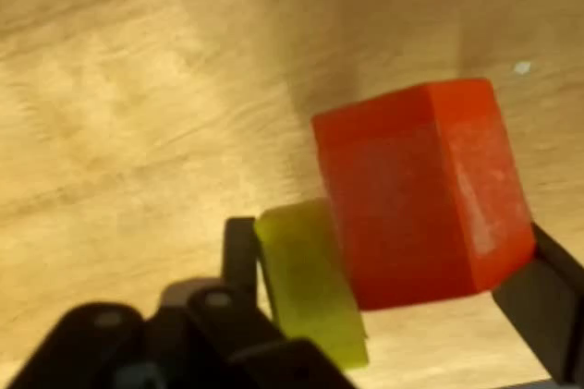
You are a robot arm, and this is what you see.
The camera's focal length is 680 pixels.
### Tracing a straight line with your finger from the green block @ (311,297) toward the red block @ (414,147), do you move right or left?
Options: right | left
right

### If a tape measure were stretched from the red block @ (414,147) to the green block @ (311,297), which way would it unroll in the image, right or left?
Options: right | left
left

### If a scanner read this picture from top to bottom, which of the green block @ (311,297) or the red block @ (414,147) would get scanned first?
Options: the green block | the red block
the red block

